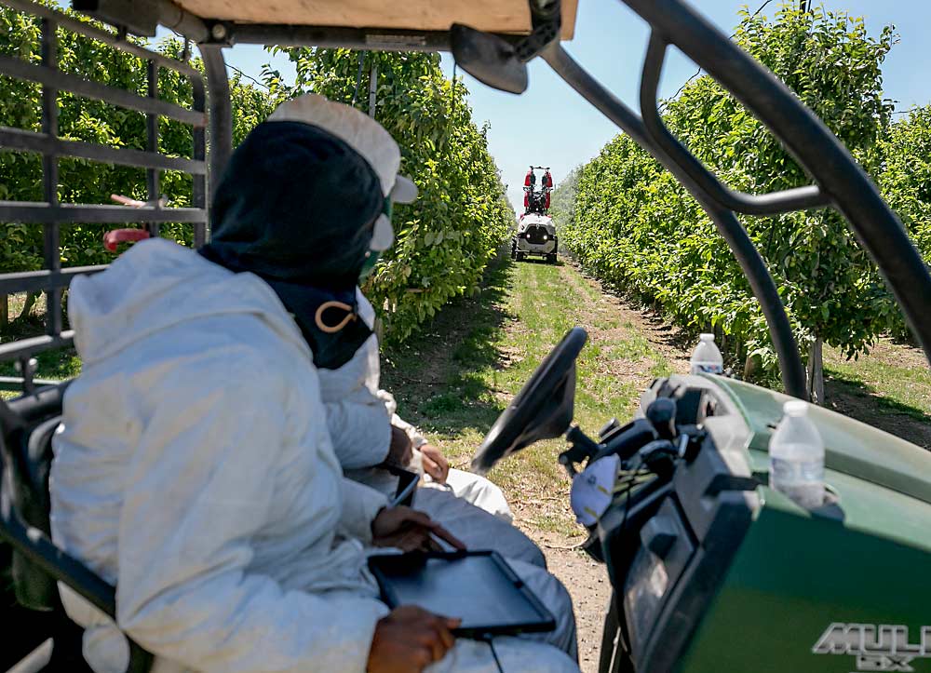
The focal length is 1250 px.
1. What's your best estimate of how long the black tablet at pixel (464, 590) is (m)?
0.31 meters
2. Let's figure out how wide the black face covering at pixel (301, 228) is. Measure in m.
0.28 meters
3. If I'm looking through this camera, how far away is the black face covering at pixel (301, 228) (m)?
1.84 meters
